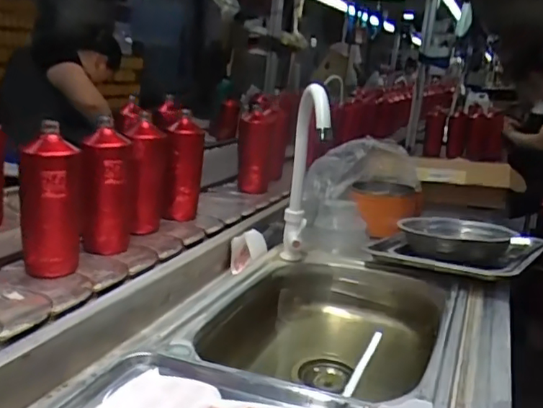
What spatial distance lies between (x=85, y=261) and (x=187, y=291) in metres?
0.163

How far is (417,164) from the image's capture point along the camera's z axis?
4.525 ft

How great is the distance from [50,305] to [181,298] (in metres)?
0.223

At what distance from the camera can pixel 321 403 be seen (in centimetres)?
54.8

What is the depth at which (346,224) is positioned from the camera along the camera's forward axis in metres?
1.011

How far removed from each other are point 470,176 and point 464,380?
2.914 feet

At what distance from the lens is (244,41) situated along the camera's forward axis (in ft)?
7.206

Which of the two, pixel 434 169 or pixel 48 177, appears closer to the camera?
pixel 48 177

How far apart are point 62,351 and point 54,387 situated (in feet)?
0.137

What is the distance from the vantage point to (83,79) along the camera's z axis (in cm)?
184.4

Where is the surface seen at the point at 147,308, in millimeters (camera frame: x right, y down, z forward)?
(-179, 150, 802)

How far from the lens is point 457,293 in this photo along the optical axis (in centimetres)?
86.5

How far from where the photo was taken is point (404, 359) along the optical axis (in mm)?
781

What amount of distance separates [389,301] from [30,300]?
581 millimetres

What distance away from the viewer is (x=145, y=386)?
57.3cm

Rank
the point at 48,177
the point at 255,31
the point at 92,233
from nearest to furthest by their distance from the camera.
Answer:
1. the point at 48,177
2. the point at 92,233
3. the point at 255,31

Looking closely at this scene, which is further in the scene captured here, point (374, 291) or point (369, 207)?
point (369, 207)

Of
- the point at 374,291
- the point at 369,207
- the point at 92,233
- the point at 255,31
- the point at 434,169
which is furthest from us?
the point at 255,31

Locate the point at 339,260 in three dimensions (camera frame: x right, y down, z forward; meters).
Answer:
(0.121, 0.100, 0.986)

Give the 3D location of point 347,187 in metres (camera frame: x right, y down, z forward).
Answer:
(0.160, -0.034, 1.174)

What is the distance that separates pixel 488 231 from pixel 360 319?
361 millimetres

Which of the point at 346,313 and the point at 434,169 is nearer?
the point at 346,313

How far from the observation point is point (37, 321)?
2.148 ft
